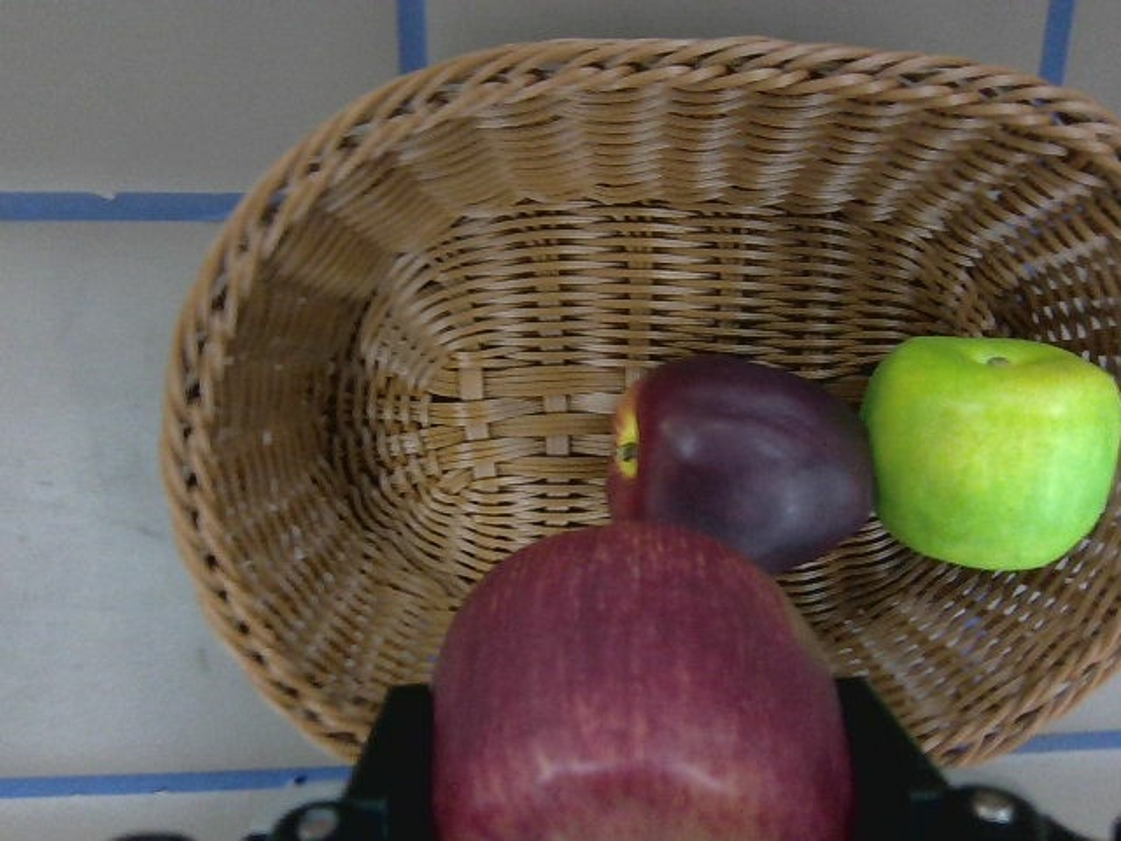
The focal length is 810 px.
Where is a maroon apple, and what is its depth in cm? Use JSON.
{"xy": [627, 691], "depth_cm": 11.2}
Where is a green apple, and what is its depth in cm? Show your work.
Position in the image: (994, 433)
Edge pixels: (991, 339), (991, 568)
Apparent size = 568 − 339 = 229 px
Real size ≈ 7.7 cm
Distance = focal length × real size / apparent size = 810 × 7.7 / 229 = 27.2 cm
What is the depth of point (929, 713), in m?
0.30
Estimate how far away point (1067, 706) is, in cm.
28.9
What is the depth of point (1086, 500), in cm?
25.4
